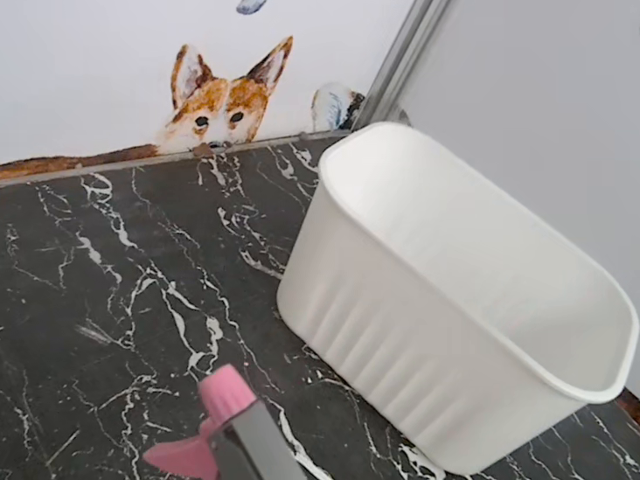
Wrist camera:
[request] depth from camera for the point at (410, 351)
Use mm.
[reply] 410 millimetres
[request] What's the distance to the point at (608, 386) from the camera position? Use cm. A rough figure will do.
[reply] 38 centimetres
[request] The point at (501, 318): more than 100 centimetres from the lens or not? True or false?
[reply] False
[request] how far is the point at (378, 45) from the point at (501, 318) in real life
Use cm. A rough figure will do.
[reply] 36 centimetres
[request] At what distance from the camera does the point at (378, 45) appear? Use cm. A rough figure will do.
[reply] 73 centimetres
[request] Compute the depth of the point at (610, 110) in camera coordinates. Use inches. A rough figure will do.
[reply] 25 inches
